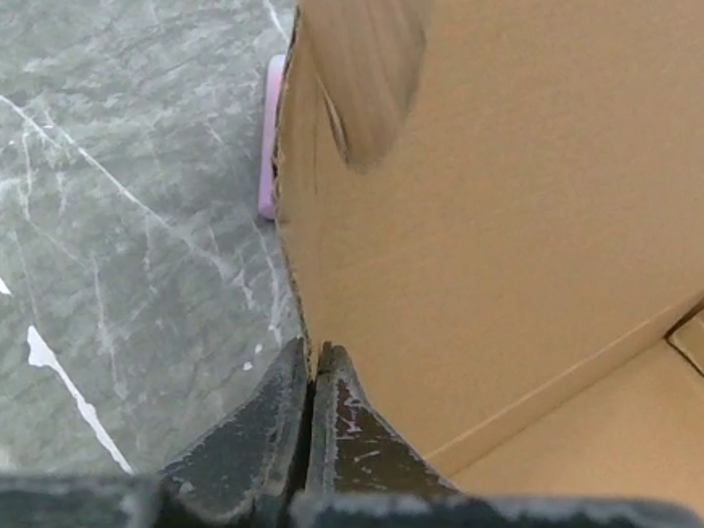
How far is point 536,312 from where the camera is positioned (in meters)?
0.256

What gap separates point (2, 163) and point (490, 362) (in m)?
0.261

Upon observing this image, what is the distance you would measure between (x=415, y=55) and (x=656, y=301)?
0.211 meters

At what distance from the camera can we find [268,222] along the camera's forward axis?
374 mm

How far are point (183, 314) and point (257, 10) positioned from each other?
0.232 metres

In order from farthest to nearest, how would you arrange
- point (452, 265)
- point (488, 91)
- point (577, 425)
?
point (577, 425) > point (452, 265) > point (488, 91)

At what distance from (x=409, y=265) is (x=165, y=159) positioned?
0.735 feet

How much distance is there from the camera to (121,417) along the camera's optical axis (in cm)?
29.9

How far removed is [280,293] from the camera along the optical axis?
0.353 m

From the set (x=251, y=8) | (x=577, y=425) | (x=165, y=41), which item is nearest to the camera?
(x=577, y=425)

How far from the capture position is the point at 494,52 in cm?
17.5

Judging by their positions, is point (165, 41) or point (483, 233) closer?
point (483, 233)

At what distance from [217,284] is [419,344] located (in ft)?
0.505

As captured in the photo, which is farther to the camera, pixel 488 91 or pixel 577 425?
pixel 577 425

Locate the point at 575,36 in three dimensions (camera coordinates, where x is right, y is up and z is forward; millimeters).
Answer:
(61, 62, 190)

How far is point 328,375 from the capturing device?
120 millimetres

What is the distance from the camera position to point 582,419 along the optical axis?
352mm

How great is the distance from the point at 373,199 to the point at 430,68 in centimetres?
3.4

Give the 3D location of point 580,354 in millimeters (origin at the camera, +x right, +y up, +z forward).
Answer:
(98, -39, 299)

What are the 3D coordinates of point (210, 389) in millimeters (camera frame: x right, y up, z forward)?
(-64, -57, 316)

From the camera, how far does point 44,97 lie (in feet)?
1.245

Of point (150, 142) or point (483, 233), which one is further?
point (150, 142)

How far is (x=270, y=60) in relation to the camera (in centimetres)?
44.0
